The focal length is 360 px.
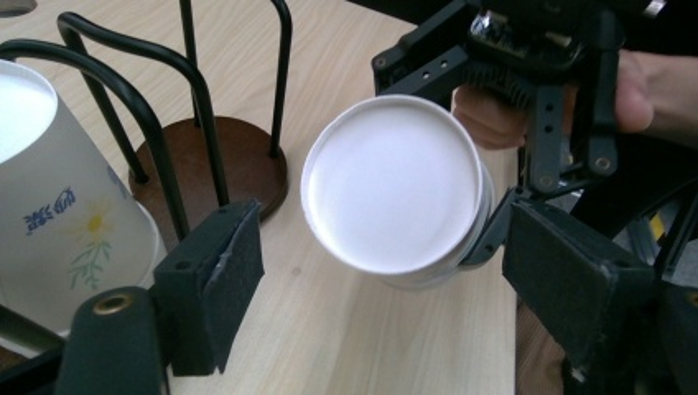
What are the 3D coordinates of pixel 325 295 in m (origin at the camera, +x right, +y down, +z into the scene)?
(-0.016, 0.062, 0.226)

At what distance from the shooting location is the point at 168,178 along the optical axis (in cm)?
14.9

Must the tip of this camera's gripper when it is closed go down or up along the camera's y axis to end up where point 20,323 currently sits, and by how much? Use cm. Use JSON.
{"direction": "down", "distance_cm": 2.7}

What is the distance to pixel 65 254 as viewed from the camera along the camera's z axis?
0.378 ft

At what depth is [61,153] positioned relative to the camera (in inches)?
4.06

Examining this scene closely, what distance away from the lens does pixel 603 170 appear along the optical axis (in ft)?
0.45

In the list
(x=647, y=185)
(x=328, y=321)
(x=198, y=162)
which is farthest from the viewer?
(x=647, y=185)

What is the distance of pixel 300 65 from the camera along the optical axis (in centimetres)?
37.0

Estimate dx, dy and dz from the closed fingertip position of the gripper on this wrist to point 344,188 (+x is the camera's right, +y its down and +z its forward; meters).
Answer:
(-0.011, -0.010, -0.006)

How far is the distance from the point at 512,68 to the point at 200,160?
20.7cm

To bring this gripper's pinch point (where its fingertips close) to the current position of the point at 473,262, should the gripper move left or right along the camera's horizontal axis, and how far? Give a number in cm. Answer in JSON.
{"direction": "right", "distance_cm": 3.9}

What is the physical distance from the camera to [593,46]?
152 millimetres

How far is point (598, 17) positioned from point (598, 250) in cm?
13.9

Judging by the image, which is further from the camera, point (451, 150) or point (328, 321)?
point (328, 321)

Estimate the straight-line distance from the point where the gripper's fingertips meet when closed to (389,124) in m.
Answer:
0.03

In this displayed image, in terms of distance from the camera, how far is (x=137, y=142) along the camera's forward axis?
0.885 feet

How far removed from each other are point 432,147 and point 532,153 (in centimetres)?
7.1

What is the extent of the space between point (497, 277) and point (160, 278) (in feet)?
0.80

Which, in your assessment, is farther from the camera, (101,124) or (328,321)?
(101,124)

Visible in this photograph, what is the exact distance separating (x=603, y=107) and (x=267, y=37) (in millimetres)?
344

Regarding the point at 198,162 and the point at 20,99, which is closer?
the point at 20,99

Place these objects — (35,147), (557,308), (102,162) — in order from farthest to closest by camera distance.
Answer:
(102,162), (35,147), (557,308)

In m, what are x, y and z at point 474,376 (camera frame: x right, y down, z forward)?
(0.075, 0.106, 0.212)

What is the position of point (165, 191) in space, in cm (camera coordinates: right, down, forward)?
(-8.0, -0.3, 15.5)

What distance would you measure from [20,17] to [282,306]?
37.0cm

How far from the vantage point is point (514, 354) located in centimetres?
22.3

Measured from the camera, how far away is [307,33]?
40.9 cm
